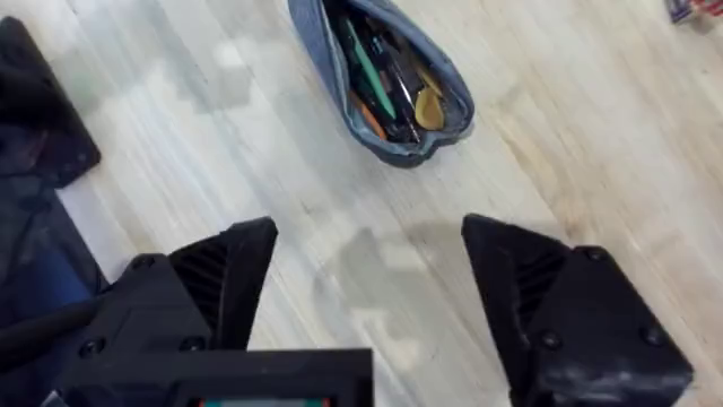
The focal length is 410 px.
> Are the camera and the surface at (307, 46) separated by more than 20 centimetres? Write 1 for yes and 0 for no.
1
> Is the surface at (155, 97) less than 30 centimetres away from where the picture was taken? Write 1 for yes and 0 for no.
0
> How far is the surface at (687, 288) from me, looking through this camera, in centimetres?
40 centimetres
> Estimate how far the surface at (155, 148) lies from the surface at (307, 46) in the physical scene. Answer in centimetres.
21 centimetres
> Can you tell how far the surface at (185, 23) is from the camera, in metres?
0.46 metres
